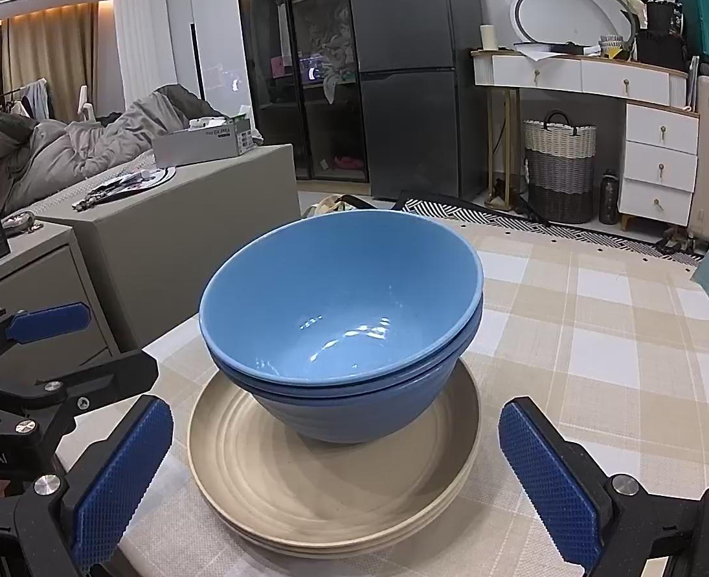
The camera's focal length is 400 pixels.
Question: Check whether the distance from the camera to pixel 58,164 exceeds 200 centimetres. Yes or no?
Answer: No.

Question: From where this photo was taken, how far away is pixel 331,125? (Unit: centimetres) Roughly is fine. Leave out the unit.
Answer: 207

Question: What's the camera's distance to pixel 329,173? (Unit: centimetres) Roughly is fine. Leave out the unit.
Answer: 224

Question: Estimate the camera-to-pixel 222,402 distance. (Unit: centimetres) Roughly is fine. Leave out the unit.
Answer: 28

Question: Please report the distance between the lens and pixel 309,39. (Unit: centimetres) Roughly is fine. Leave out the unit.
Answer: 188

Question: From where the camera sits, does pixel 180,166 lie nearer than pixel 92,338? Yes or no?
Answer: No.

